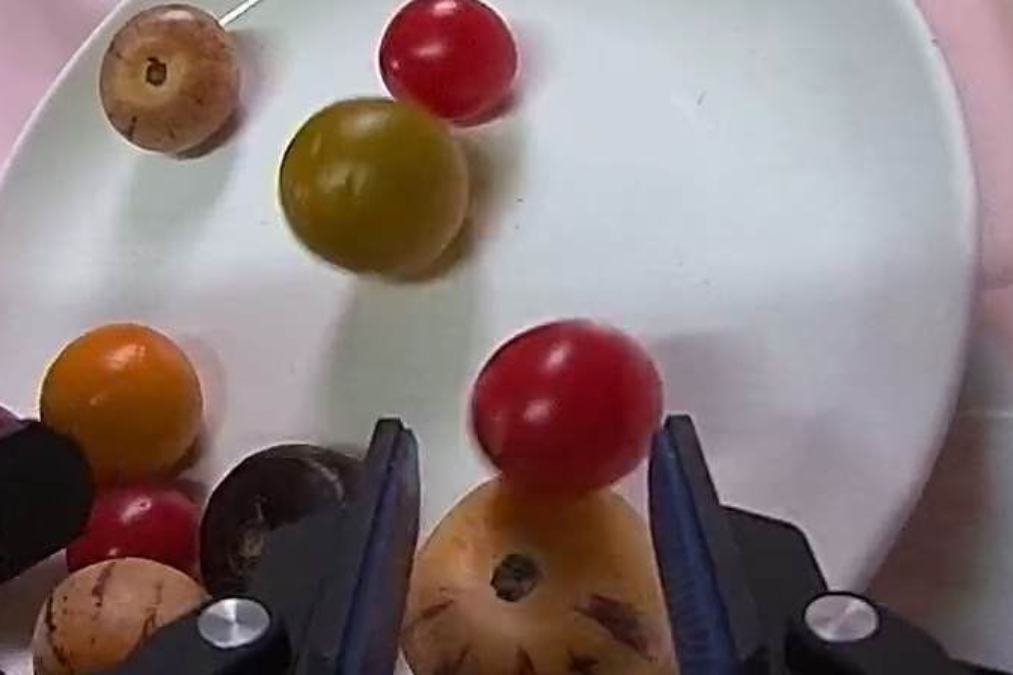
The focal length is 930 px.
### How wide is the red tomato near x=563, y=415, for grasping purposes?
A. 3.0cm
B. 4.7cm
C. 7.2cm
A. 3.0cm

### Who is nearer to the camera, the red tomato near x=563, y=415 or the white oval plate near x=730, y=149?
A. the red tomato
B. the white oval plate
A. the red tomato

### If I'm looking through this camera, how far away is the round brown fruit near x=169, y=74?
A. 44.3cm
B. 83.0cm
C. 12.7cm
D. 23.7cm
D. 23.7cm

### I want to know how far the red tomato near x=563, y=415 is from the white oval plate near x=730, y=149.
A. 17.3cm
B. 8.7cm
B. 8.7cm

